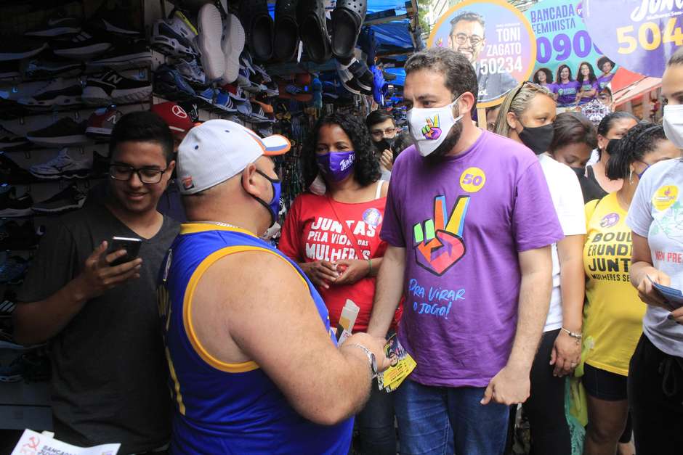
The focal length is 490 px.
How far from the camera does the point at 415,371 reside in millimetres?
2232

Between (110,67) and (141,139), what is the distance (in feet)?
4.82

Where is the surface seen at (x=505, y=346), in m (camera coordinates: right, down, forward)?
(0.70, 0.51, 2.08)

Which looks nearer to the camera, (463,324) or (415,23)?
(463,324)

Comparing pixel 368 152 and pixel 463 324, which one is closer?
pixel 463 324

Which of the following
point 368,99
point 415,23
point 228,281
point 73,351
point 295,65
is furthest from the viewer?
point 368,99

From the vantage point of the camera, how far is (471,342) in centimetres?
207

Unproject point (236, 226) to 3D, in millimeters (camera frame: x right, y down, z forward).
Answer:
(-327, -2, 1519)

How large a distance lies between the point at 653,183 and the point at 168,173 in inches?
87.8

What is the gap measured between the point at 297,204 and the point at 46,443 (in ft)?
6.46

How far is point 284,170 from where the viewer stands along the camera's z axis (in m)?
5.77

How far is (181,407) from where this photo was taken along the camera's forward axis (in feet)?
5.08

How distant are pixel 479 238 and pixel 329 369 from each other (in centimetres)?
100

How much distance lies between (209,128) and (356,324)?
1.65 m

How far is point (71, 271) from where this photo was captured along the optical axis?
206 cm

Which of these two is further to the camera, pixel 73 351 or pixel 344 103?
pixel 344 103

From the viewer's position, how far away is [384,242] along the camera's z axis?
2916mm

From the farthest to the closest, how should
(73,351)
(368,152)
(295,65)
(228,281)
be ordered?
(295,65)
(368,152)
(73,351)
(228,281)

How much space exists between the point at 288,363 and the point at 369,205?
1.80 metres

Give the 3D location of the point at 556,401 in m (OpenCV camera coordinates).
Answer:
(1.13, 0.92, 2.57)

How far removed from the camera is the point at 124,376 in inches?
80.0

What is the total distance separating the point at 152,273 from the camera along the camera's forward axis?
2.18m

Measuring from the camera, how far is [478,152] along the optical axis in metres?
2.13
